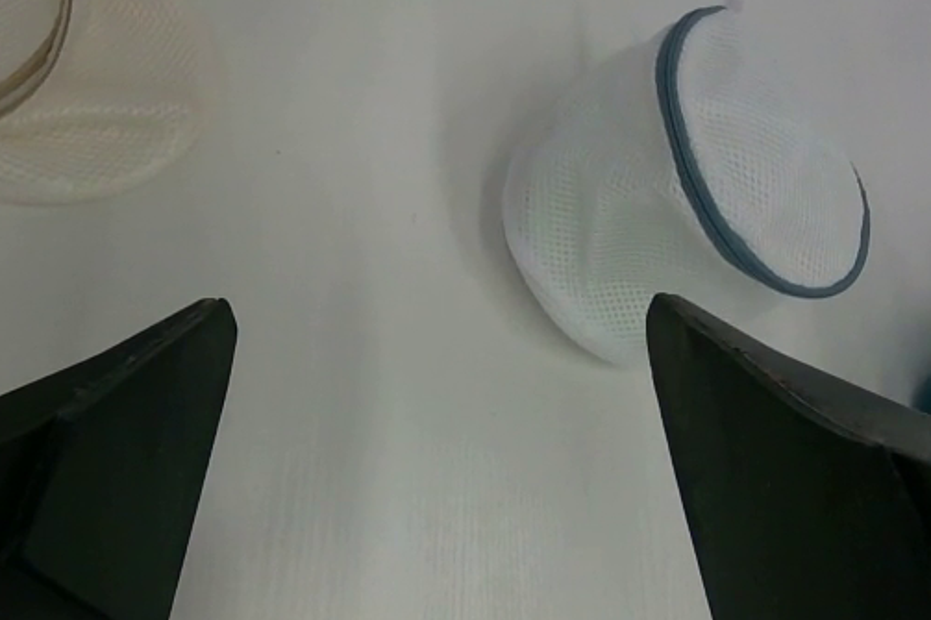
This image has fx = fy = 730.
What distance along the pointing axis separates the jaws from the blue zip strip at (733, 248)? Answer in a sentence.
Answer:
The remaining forward travel before the fingers are even with the blue zip strip at (733, 248) is 0.12 m.
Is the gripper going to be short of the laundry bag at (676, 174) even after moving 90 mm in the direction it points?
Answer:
yes
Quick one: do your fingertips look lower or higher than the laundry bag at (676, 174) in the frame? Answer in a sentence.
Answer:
The fingertips are lower in the frame.
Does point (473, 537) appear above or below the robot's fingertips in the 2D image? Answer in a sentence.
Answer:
Point (473, 537) appears below the robot's fingertips in the 2D image.
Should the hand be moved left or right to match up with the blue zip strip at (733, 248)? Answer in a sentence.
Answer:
Relative to the gripper, the blue zip strip at (733, 248) is on the right.
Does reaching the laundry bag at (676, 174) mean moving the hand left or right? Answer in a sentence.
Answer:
For alignment with the laundry bag at (676, 174), the direction of travel is right.
